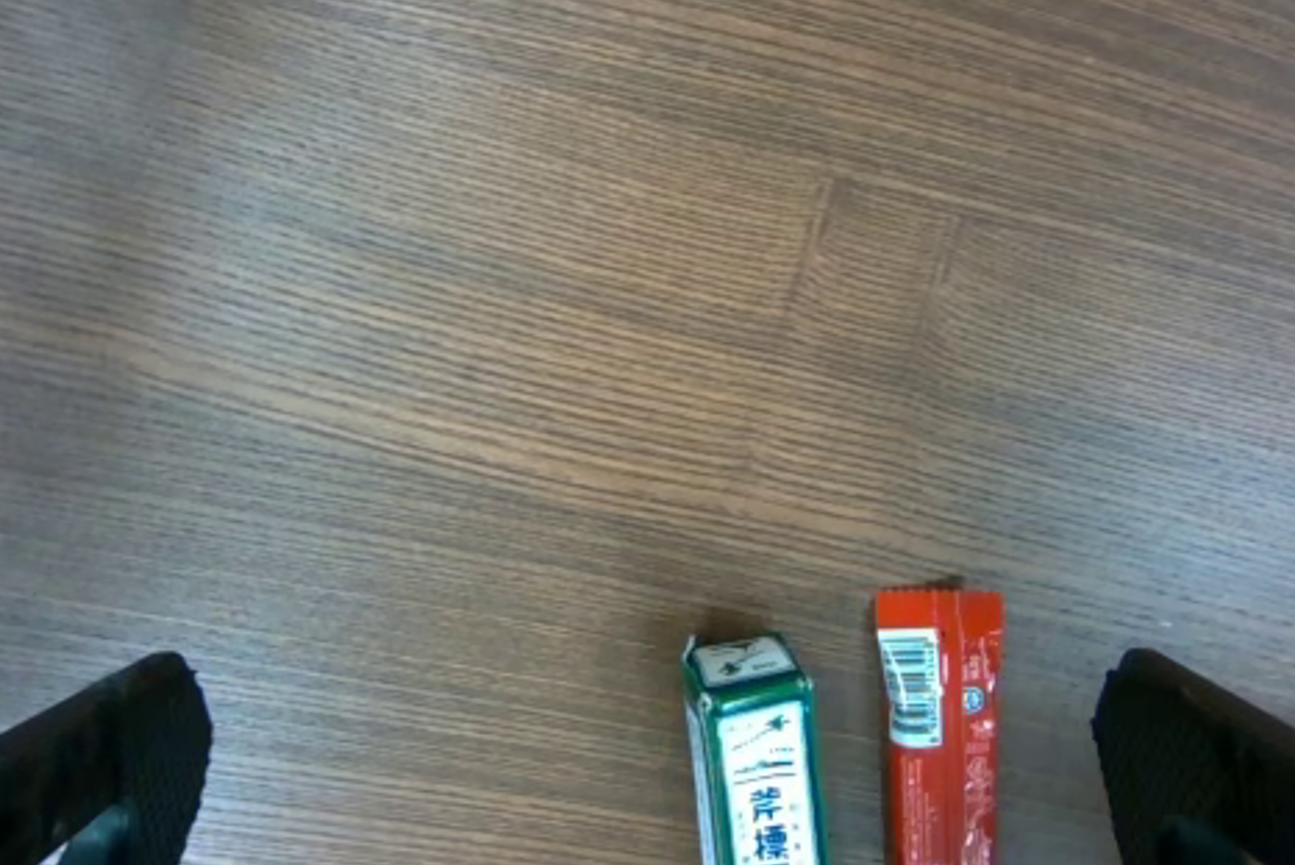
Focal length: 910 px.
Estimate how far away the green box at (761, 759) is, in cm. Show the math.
True span ~ 3.1 cm
Edges: (694, 766), (816, 754)
Apparent span = sqrt((816 - 694)**2 + (766 - 754)**2) = 123 px
Depth = focal length * true span / apparent span = 910 * 3.1 / 123 = 22.9 cm
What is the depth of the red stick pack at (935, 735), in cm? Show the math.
True span ~ 3.0 cm
Edges: (890, 735), (996, 735)
Apparent span = 996 - 890 = 106 px
Depth = focal length * true span / apparent span = 910 * 3.0 / 106 = 25.8 cm
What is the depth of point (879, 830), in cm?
26.0
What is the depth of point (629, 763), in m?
0.25
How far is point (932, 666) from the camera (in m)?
0.25
